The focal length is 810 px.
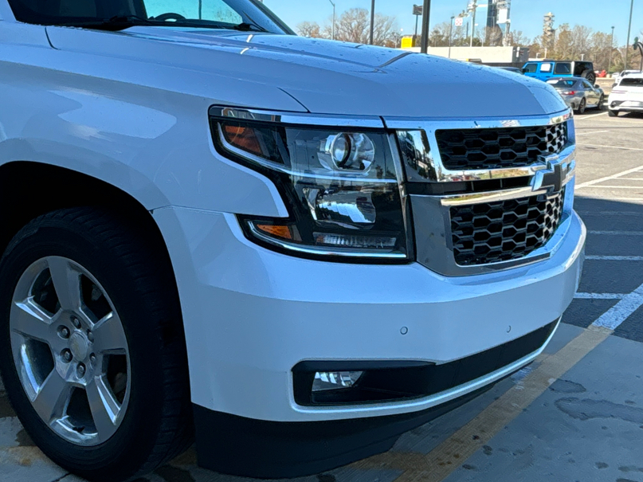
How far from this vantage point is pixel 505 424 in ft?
11.4

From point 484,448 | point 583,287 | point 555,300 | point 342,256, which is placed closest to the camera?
point 342,256

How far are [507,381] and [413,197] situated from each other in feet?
6.12

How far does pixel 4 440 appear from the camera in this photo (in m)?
2.88

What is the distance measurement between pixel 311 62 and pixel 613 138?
746 inches

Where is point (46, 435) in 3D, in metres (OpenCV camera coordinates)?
(-0.93, 0.66, 2.69)

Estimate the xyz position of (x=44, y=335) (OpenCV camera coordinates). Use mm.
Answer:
(-922, 315, 2640)

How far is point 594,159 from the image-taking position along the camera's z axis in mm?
14526

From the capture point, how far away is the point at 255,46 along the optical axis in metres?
2.64

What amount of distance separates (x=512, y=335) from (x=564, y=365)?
1.80 metres

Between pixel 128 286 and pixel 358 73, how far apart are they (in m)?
0.90

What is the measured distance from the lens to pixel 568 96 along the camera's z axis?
2951cm

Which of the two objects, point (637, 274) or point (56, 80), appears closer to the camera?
point (56, 80)

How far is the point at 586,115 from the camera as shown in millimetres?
30838

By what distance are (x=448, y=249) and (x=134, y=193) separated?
2.90 feet

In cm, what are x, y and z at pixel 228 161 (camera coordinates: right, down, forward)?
(-24, -21, 211)

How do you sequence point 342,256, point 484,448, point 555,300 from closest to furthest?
point 342,256, point 555,300, point 484,448

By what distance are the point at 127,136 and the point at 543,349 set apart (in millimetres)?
1538

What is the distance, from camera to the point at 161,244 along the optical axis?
7.74 feet

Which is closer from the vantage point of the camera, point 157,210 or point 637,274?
point 157,210

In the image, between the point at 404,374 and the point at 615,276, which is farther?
the point at 615,276

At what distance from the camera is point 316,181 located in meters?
2.12

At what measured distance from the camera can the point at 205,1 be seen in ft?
12.0
